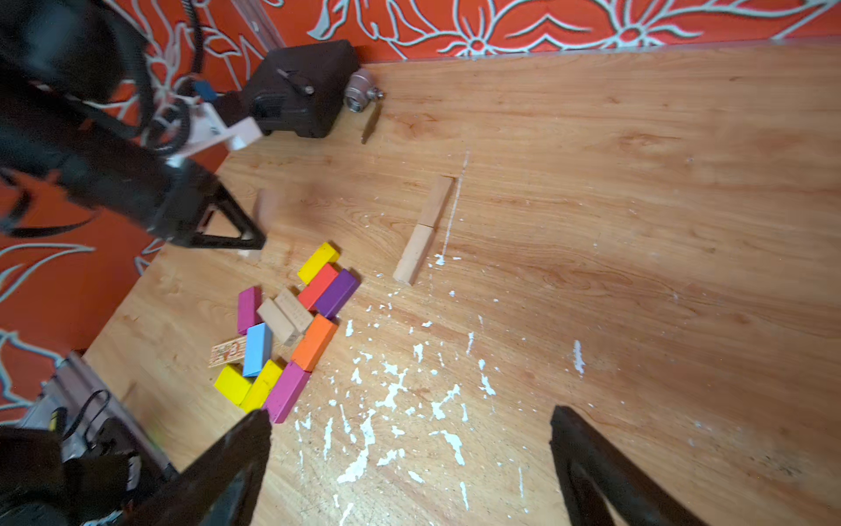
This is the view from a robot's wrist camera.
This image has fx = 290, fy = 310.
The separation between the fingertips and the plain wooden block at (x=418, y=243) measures 29.4 cm.
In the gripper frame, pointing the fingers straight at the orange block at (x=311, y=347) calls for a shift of 12.7 cm left and 16.9 cm down.
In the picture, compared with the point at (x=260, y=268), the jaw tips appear lower.
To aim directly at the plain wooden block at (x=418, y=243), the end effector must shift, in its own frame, down.
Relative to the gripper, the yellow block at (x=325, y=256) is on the left.
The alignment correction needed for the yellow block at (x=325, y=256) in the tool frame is 12.6 cm left and 10.0 cm down.
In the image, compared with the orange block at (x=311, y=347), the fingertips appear lower.
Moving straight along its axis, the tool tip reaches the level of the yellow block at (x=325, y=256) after 31.3 cm.
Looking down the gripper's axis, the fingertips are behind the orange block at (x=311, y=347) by 21.6 cm.
